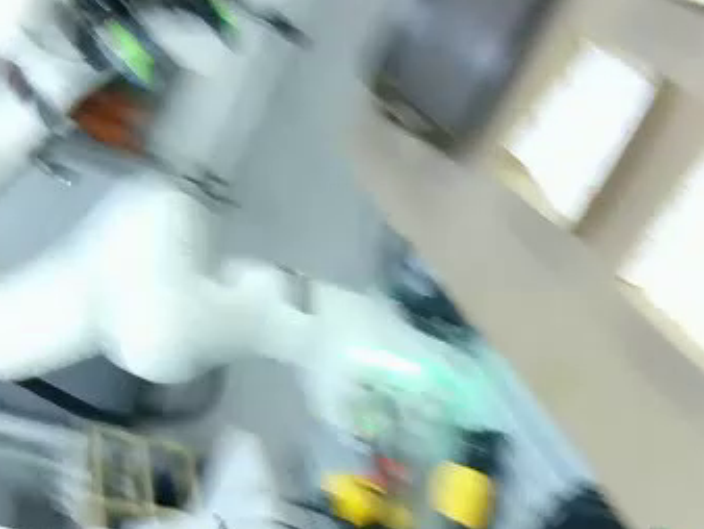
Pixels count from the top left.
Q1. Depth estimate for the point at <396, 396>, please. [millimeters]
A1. 956 mm

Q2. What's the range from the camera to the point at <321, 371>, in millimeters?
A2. 947 mm

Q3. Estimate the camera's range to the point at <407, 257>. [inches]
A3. 39 in

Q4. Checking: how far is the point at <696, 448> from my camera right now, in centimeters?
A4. 43 cm

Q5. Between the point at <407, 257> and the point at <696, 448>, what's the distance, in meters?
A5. 0.59 m

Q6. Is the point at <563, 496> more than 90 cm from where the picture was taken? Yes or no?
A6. No

